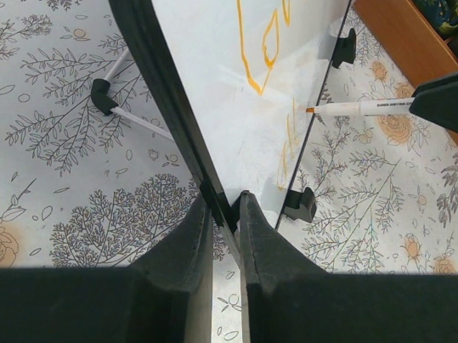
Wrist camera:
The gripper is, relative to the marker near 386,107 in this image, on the left.
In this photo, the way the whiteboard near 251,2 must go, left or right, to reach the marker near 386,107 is right.
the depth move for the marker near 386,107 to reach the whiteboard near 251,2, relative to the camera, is closer
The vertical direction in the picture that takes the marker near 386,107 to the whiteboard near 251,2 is up.
